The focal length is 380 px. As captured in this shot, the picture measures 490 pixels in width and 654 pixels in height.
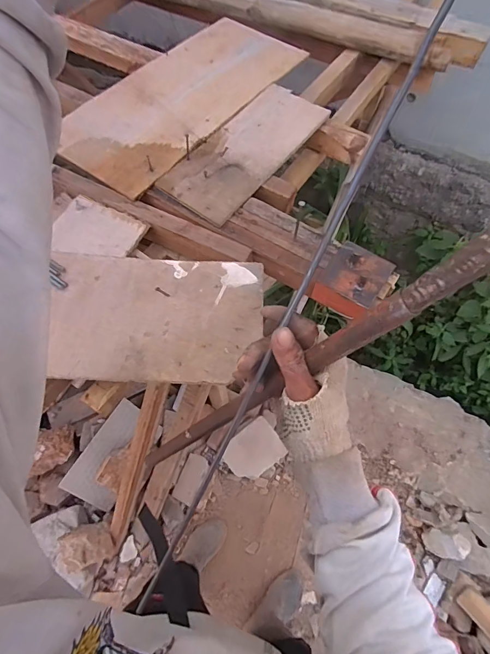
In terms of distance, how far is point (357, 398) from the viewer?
1513 millimetres

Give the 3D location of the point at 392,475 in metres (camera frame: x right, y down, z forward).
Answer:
(0.540, 0.544, 1.410)

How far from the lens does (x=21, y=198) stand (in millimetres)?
265

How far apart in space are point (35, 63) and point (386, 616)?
485 millimetres

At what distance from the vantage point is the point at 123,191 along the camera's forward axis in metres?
0.667

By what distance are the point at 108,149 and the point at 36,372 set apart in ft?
1.800

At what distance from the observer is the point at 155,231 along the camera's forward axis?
64.5 centimetres

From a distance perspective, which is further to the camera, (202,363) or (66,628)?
(202,363)

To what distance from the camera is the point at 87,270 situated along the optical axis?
0.588 m

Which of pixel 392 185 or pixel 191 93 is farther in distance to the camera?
pixel 392 185

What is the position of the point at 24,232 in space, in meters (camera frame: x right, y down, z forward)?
(-0.156, -0.067, 0.271)

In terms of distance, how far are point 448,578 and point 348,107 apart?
4.687 ft

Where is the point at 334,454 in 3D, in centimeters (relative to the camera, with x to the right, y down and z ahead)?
(7.8, 11.2, 33.7)

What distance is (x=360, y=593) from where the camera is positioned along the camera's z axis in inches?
12.63

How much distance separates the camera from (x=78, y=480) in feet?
4.023

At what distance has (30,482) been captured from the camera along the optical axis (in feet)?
4.208

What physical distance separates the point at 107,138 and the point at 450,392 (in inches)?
69.00

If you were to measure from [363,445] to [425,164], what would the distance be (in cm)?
114.2

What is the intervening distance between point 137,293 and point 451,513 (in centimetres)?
135.0

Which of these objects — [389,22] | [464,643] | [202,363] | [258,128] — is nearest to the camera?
[202,363]

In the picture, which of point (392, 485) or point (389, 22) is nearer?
point (389, 22)

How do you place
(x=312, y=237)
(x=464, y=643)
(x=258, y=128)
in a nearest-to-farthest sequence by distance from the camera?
(x=312, y=237)
(x=258, y=128)
(x=464, y=643)

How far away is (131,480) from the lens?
107.0cm
